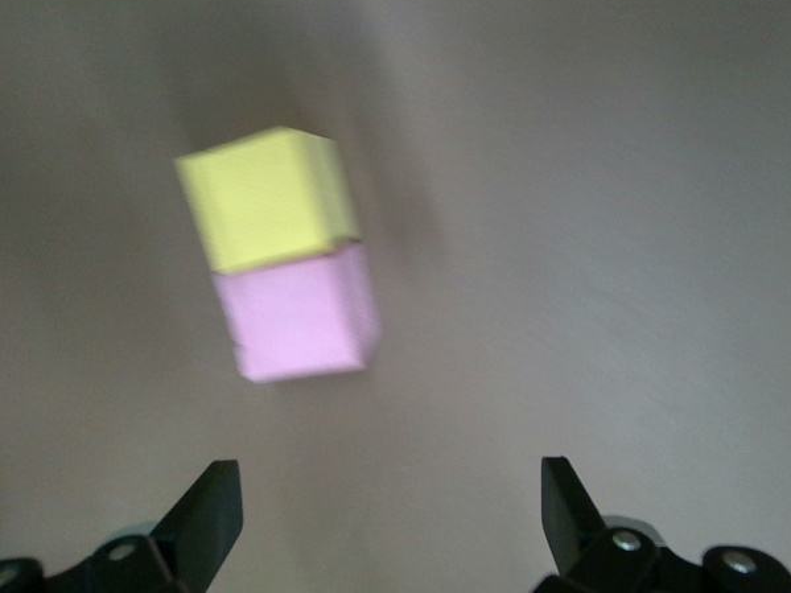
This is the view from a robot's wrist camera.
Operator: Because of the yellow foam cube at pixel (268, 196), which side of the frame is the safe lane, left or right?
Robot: right
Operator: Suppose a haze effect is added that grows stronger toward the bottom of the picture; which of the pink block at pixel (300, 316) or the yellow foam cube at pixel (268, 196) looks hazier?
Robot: the pink block
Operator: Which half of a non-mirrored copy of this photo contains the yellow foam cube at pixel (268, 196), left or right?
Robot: left
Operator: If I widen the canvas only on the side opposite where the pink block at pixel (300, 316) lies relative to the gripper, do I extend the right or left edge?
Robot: right
